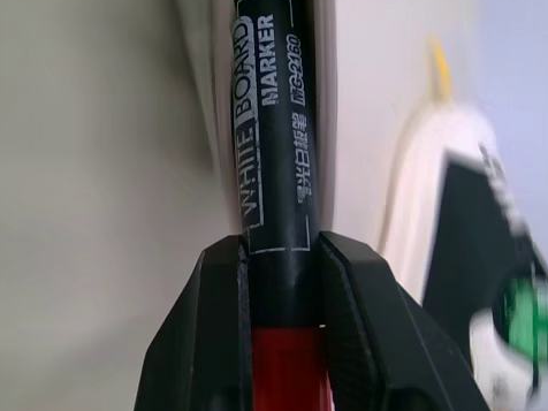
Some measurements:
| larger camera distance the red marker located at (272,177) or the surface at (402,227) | the surface at (402,227) |
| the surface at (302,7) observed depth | 106 mm |
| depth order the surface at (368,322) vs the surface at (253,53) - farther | the surface at (253,53) |
